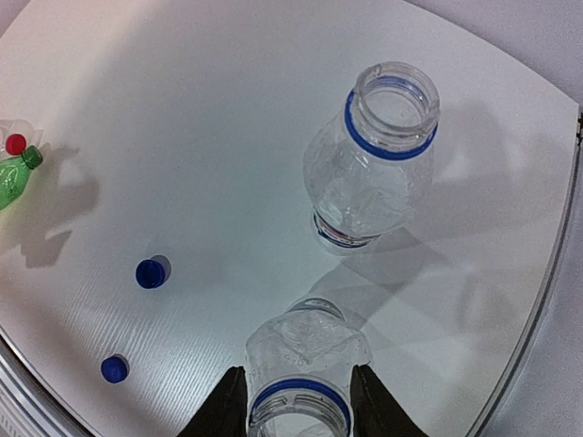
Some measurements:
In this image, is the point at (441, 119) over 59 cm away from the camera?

nope

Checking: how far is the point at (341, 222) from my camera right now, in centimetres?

roughly 16.1 cm

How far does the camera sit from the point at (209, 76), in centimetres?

roughly 35.6 cm

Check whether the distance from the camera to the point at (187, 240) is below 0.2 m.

nope

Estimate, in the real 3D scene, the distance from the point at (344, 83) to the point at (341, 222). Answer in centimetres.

roughly 23.9 cm

